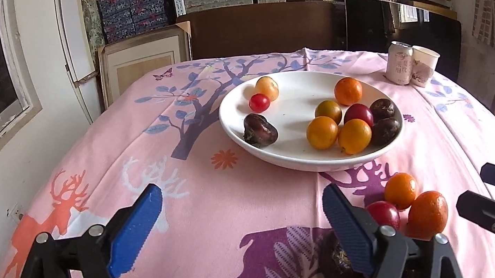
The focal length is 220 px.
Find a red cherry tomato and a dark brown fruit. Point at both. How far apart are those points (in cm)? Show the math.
Red cherry tomato: pixel (259, 102), depth ≈ 31.1 cm
Dark brown fruit: pixel (261, 134), depth ≈ 23.0 cm
Offset in the image plane ≈ 4.4 cm
Depth offset = 31.1 - 23.0 = 8.1 cm
Straight-line distance = √(offset in the image plane² + depth offset²) = √(4.4² + 8.1²) = 9.2 cm
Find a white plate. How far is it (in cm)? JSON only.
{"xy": [303, 90], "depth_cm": 36.8}
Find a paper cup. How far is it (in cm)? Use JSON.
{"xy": [420, 74], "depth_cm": 34.9}
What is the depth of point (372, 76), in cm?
42.0
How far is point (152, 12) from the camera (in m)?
1.119
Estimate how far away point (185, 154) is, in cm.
26.8
